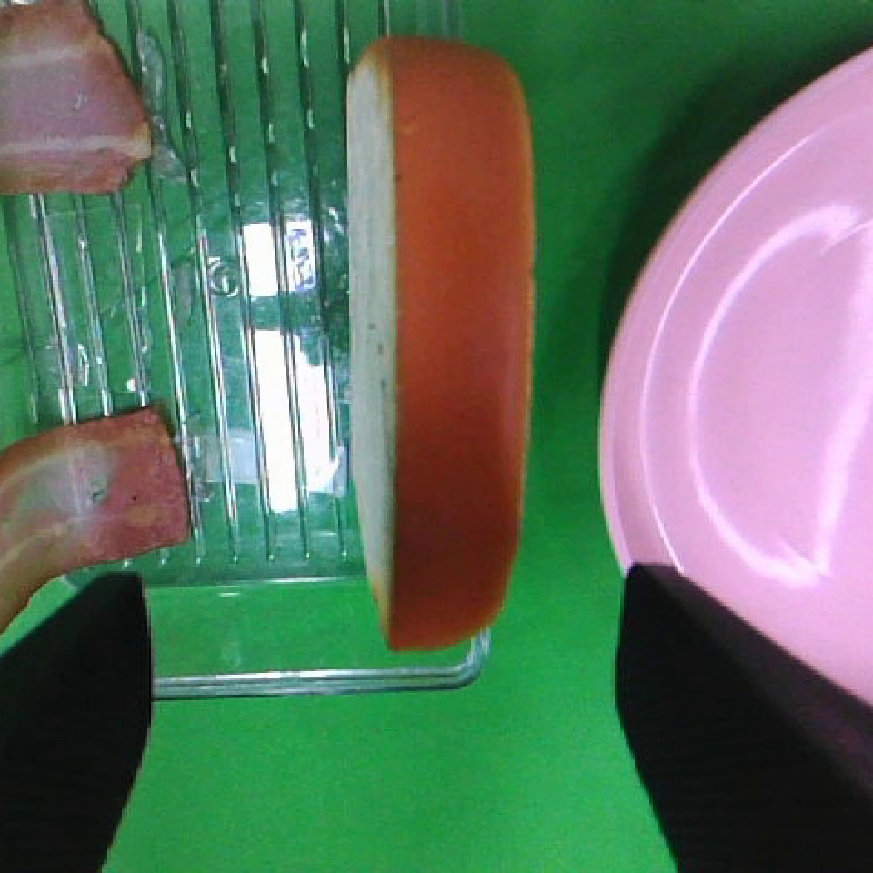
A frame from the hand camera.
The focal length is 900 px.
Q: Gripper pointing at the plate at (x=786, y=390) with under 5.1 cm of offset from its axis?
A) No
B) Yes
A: A
